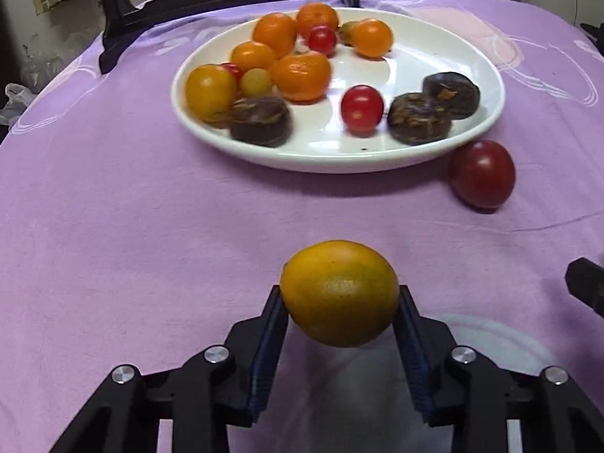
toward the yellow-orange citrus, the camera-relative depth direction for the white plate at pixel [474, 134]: closer
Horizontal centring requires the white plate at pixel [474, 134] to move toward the left.
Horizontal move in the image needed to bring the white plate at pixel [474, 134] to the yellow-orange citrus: left.
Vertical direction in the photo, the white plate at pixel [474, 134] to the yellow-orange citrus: down.
